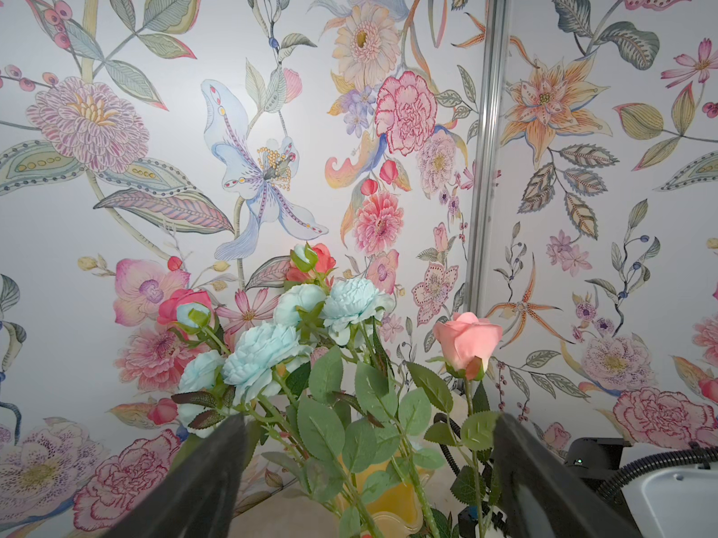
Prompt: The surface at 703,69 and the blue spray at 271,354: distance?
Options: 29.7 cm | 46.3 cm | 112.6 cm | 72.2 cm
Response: 72.2 cm

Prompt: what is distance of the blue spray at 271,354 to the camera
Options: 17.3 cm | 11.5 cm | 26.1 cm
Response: 26.1 cm

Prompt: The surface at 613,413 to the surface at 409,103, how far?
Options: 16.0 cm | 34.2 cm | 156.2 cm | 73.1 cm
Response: 73.1 cm

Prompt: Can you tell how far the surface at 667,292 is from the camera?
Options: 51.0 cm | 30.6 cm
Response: 51.0 cm

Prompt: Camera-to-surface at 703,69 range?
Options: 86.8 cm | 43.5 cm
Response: 43.5 cm

